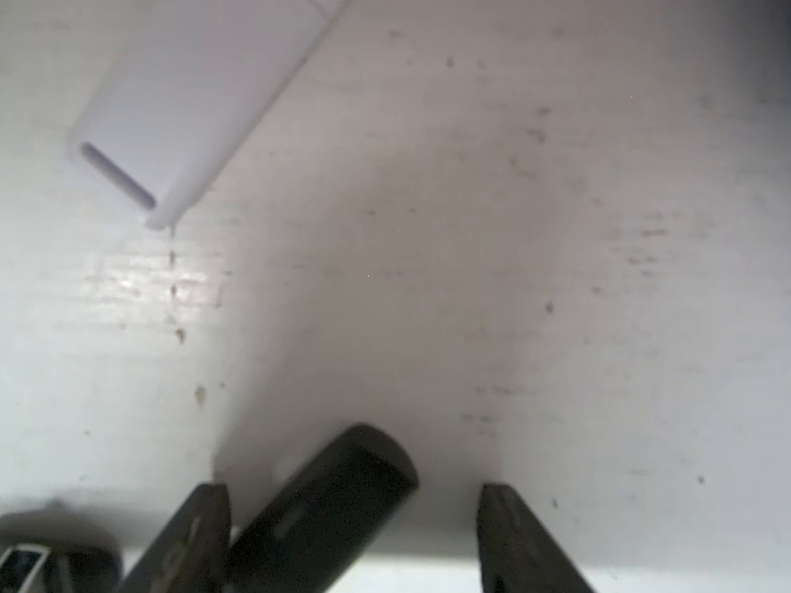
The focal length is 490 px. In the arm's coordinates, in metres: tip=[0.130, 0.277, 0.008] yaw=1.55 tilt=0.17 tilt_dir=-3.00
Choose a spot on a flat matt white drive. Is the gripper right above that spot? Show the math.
Flat matt white drive: at (237, 15)
Spot straight below the gripper: (340, 514)
Offset right in the image ≈ -0.015 m
Offset up in the image ≈ 0.083 m
Image right, in the arm's axes = (cos(yaw), sin(yaw)) = (cos(1.55), sin(1.55)) = (0.021, 1.000)
Image up, in the arm's axes = (-sin(yaw), cos(yaw)) = (-1.000, 0.021)
Move = offset right * image right + offset up * image up = -0.015 * (0.021, 1.000) + 0.083 * (-1.000, 0.021) = (-0.083, -0.013) m
Goal = tip + move = (0.130, 0.277) + (-0.083, -0.013) = (0.047, 0.264) m
Distance to move = sqrt((-0.083)^2 + (-0.013)^2) = 0.084 m
Lined up (within 0.02 m)? 0.084 >= 0.02, so no
